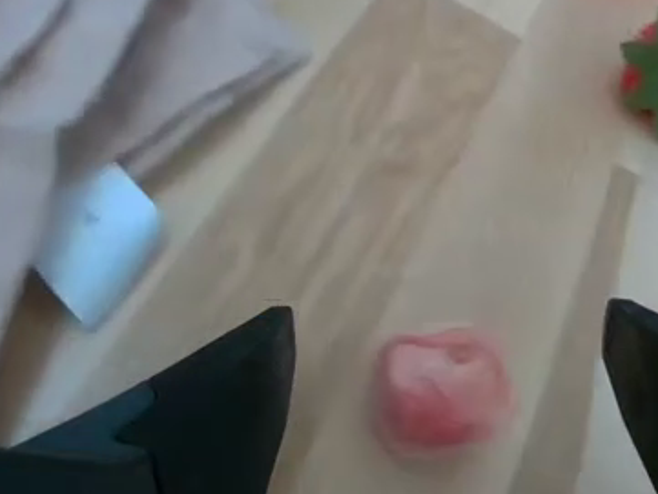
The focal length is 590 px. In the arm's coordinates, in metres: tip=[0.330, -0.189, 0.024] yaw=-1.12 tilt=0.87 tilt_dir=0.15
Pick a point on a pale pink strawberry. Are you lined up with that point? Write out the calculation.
Pale pink strawberry: pixel (442, 389)
Going straight down, the gripper lands at: (423, 345)
Offset right in the picture ≈ 0.002 m
Offset up in the picture ≈ -0.010 m
Picture right, in the arm's axes = (cos(yaw), sin(yaw)) = (cos(-1.12), sin(-1.12)) = (0.436, -0.900)
Picture up, in the arm's axes = (-sin(yaw), cos(yaw)) = (0.900, 0.436)
Move = offset right * picture right + offset up * picture up = 0.002 * (0.436, -0.900) + (-0.010) * (0.900, 0.436) = (-0.008, -0.006) m
Goal = tip + move = (0.330, -0.189) + (-0.008, -0.006) = (0.322, -0.195) m
Length of the move = sqrt((-0.008)^2 + (-0.006)^2) = 0.010 m
Lined up (within 0.02 m)? 0.010 < 0.02, so yes
